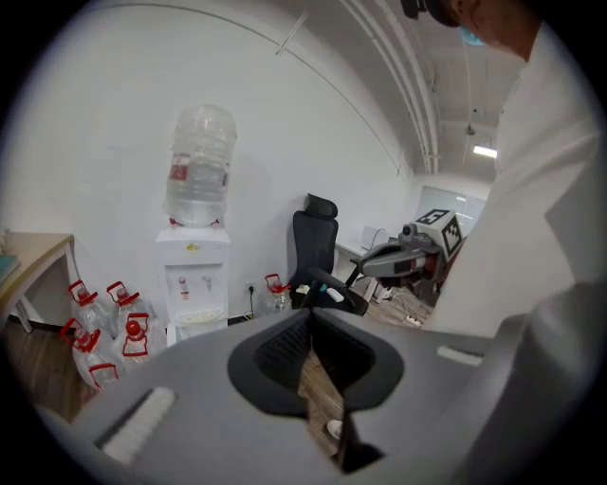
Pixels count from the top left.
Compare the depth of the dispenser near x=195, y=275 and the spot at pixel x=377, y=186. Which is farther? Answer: the spot at pixel x=377, y=186
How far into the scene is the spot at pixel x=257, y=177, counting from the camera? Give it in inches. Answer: 31.8 inches
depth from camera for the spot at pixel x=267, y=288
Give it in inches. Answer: 36.7 inches
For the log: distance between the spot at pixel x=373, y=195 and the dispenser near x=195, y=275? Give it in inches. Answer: 76.8 inches
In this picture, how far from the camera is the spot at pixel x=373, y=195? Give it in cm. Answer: 171.1 centimeters
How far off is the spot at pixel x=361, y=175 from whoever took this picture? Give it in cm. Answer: 144.0 centimeters
